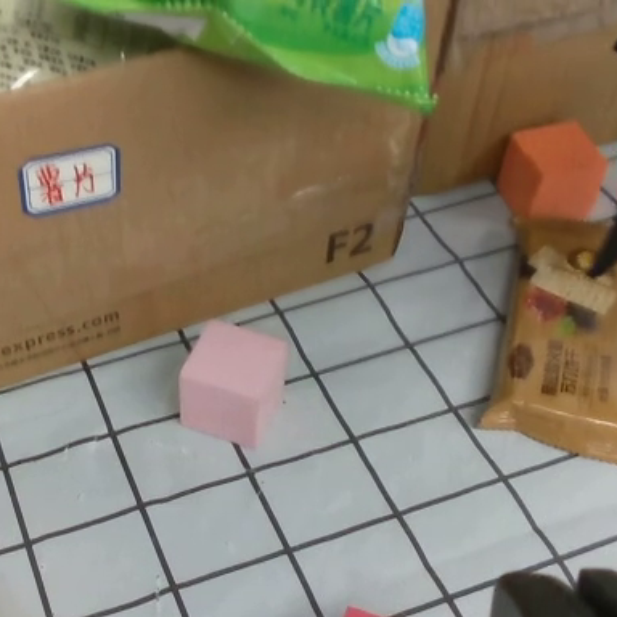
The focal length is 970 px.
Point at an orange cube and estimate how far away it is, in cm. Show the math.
Position in the image: (550, 169)
Endpoints: (500, 168), (606, 171)
Size in the image = √((606 - 500)² + (171 - 168)²) = 106 px
Real size ≈ 5.2 cm
Depth = focal length × real size / size in the image = 970 × 5.2 / 106 = 47.6 cm
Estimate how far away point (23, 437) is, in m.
0.429
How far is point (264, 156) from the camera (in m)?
0.394
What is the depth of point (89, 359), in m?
0.455
